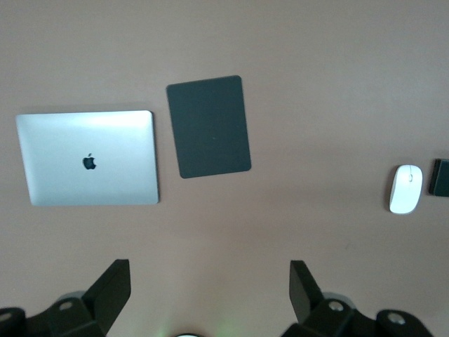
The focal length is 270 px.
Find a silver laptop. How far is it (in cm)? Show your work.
Pixel: (86, 158)
Opposite edges: (23, 161), (155, 157)
Size in the image = √((155 - 23)² + (161 - 157)²) = 132 px
Real size ≈ 30.6 cm
Depth = focal length · real size / size in the image = 270 · 30.6 / 132 = 62.6 cm
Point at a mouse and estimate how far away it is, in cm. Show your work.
Pixel: (407, 182)
Opposite edges: (402, 213), (410, 165)
Size in the image = √((410 - 402)² + (213 - 165)²) = 49 px
Real size ≈ 11.2 cm
Depth = focal length · real size / size in the image = 270 · 11.2 / 49 = 61.7 cm
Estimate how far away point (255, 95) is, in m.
0.58
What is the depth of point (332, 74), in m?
0.57
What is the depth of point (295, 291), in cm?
13.8
